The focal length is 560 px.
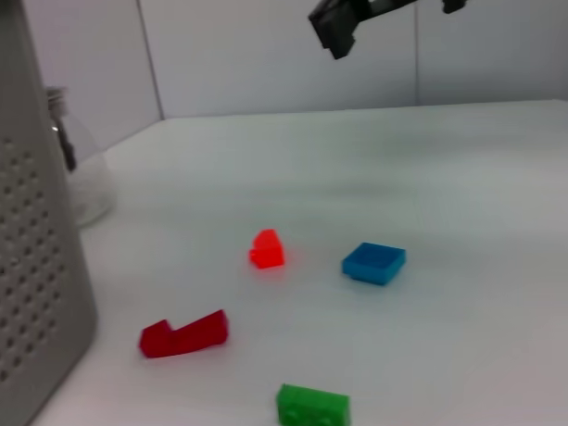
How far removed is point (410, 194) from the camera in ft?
1.62

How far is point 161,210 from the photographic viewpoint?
52.4cm

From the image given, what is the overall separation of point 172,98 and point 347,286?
60.0 centimetres

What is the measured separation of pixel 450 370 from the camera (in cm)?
27.8

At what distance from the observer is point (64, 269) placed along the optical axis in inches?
11.67

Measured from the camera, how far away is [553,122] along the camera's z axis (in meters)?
0.64

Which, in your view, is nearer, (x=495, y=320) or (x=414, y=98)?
(x=495, y=320)

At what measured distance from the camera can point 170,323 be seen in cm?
34.6

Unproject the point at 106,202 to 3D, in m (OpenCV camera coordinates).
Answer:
(-0.165, -0.010, 0.524)

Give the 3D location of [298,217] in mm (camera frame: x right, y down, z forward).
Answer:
(12, 4, 474)

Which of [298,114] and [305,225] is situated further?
[298,114]

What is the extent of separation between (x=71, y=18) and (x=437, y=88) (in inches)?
19.21

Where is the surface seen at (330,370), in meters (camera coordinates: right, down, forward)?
(0.024, 0.081, 0.288)

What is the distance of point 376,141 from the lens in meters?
0.66

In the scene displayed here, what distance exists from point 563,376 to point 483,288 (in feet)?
0.27

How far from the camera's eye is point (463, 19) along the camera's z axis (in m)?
0.76

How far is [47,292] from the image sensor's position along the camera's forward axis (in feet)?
0.92

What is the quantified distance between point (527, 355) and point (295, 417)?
12.2cm

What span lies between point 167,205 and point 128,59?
1.156 feet

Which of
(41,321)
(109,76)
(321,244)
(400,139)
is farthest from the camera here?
(109,76)

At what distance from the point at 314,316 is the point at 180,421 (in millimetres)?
102

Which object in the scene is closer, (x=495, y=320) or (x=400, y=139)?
(x=495, y=320)

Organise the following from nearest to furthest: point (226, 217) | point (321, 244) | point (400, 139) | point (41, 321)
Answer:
point (41, 321) → point (321, 244) → point (226, 217) → point (400, 139)
